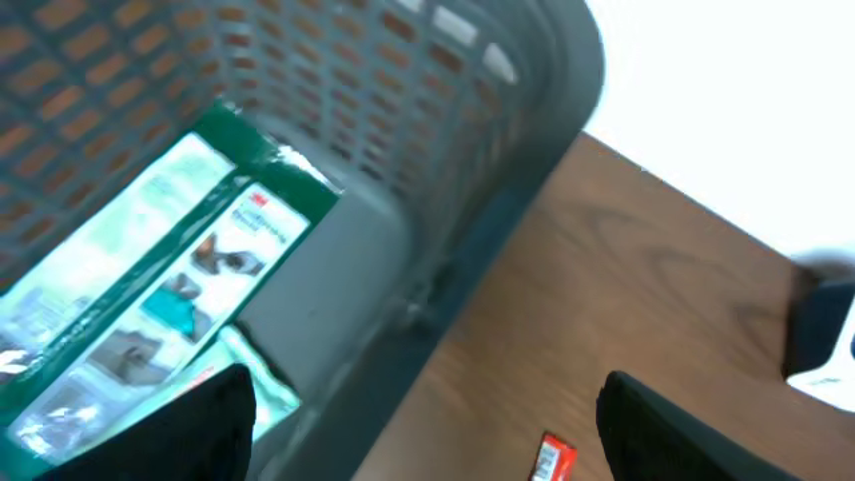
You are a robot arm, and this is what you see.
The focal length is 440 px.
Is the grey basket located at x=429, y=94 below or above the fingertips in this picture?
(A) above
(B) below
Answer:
(A) above
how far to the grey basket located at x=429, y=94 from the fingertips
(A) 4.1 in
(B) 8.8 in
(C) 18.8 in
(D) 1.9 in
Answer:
(B) 8.8 in
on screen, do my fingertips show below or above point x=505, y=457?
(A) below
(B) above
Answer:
(B) above
